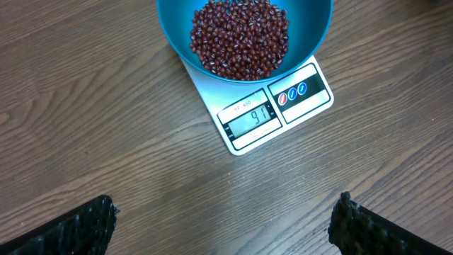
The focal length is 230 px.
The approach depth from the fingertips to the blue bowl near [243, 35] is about 0.215 m.
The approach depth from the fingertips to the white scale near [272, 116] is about 0.198 m.
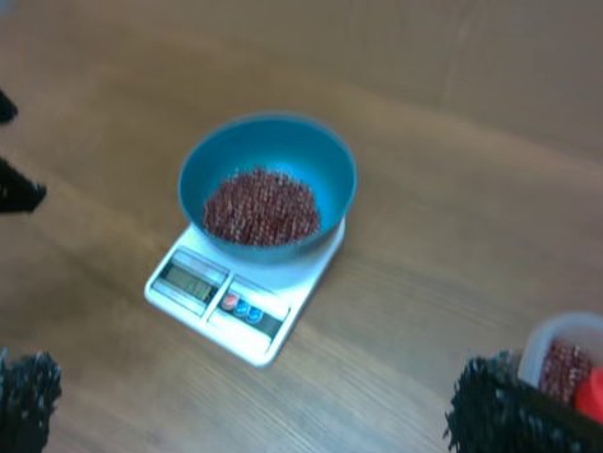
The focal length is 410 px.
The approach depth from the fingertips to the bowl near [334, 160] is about 0.337 m.
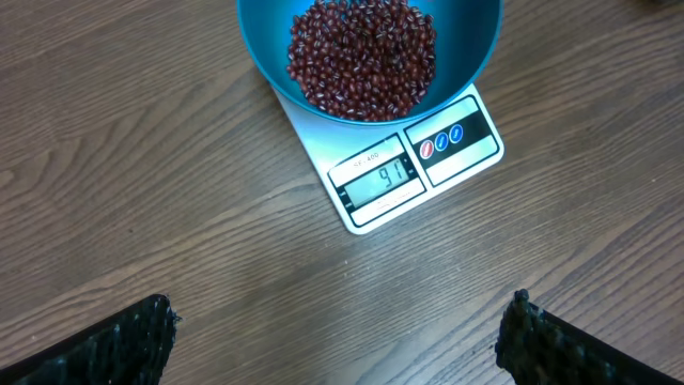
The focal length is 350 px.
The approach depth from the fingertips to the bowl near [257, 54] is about 0.164 m.
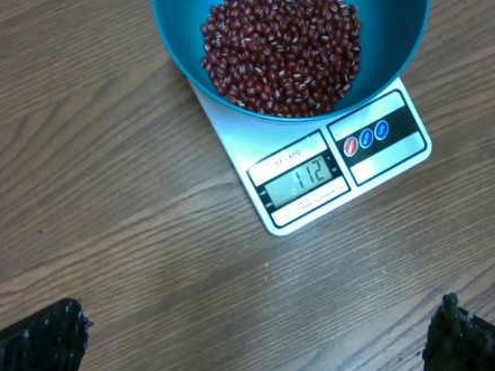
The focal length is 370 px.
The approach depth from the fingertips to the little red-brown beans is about 0.210 m.
